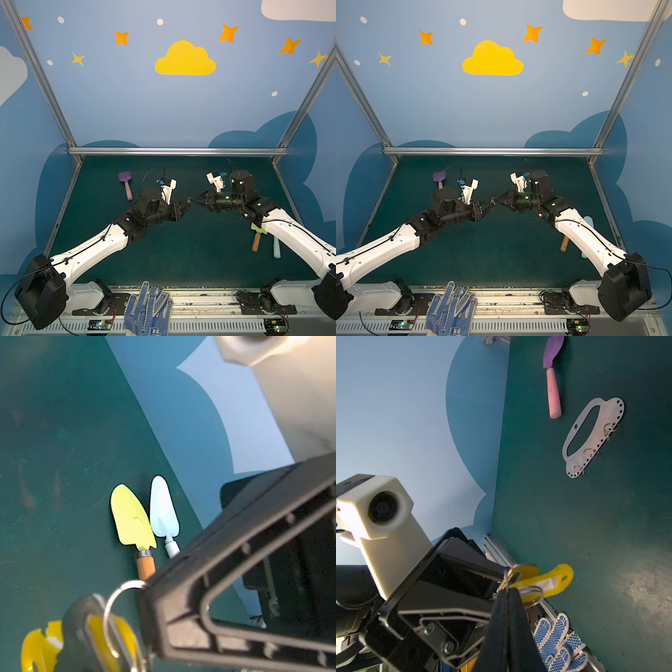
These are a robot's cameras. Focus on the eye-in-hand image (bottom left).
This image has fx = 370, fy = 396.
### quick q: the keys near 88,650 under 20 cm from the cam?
Yes.

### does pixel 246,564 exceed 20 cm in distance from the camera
No.

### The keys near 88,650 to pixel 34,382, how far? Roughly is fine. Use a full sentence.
From the keys near 88,650 to pixel 34,382 it is 42 cm.

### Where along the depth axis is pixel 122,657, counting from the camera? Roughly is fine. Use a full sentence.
The depth of pixel 122,657 is 10 cm.

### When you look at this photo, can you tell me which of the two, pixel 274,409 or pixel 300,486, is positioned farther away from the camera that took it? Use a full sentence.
Between pixel 274,409 and pixel 300,486, the greater distance from the camera belongs to pixel 274,409.

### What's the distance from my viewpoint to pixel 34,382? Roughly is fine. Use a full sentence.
In this image, the depth of pixel 34,382 is roughly 45 cm.

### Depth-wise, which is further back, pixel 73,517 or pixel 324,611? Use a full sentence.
From the camera's viewpoint, the farther of pixel 73,517 and pixel 324,611 is pixel 73,517.

